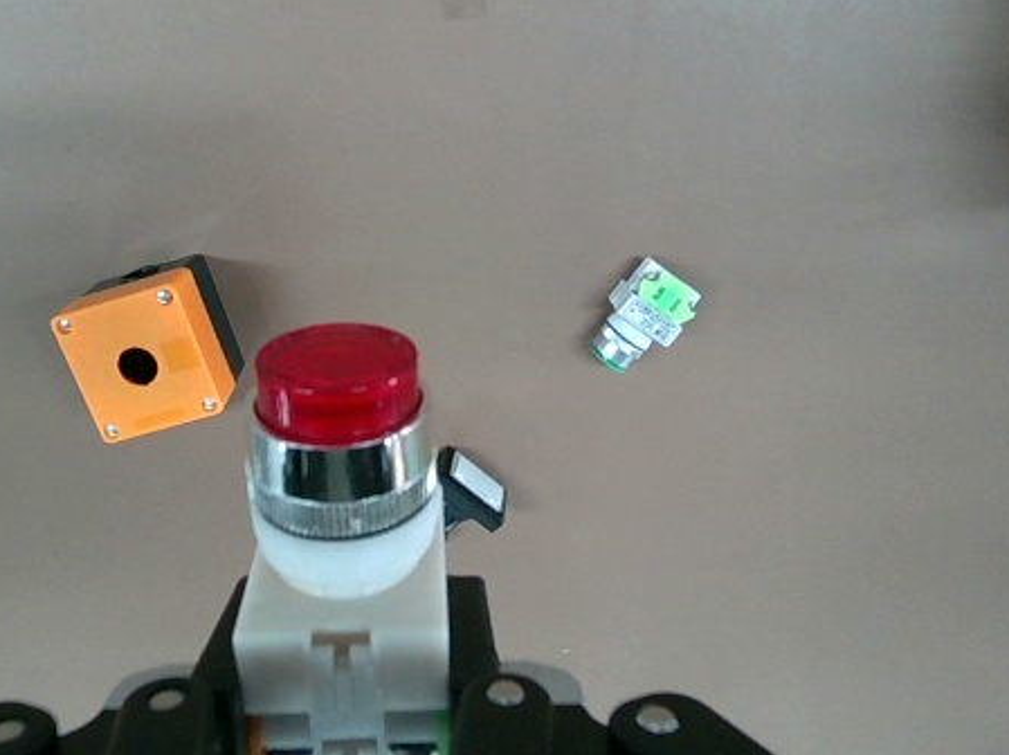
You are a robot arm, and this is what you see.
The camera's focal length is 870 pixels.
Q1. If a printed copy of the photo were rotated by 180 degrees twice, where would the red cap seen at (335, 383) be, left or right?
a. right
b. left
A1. b

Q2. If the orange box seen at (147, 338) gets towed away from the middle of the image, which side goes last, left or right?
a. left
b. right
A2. b

